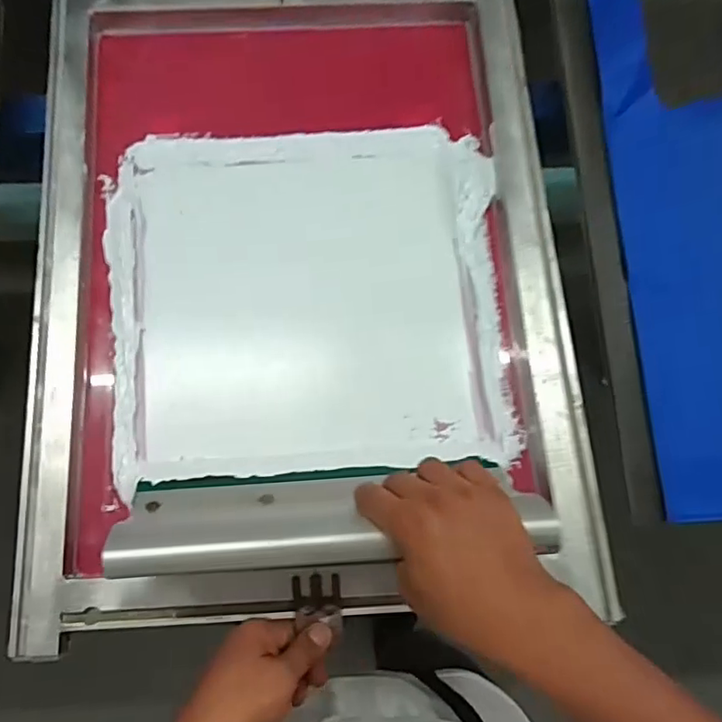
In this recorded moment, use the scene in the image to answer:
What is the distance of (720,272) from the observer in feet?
2.25

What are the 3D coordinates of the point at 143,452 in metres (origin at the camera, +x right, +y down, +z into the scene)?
(-0.193, 0.081, 0.494)

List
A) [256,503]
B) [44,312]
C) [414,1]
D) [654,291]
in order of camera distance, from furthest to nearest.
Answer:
[654,291] > [414,1] > [44,312] > [256,503]

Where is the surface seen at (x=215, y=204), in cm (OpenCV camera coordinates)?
(-14.8, -15.6, 57.9)

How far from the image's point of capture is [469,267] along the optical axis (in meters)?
0.58

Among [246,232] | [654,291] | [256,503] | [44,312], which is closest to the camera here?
[256,503]

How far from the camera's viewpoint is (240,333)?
0.56 m

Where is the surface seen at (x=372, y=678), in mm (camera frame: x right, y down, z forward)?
(11, 335, 601)

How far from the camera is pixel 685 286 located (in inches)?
27.79

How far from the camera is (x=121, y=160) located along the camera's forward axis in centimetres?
57.3

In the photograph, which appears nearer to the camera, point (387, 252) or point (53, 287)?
point (53, 287)

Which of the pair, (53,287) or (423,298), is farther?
(423,298)

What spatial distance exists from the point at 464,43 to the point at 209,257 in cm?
36.0

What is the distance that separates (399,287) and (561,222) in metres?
0.21

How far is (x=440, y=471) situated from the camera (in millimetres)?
400

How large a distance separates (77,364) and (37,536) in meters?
0.15

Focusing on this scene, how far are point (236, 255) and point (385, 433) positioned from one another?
0.23 meters

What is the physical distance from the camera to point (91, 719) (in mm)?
1324

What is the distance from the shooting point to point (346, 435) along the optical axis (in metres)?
0.54

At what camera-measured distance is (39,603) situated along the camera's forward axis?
1.392 feet

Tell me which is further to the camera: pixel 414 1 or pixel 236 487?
pixel 414 1

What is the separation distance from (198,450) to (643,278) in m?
0.55

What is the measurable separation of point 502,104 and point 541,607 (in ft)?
1.59
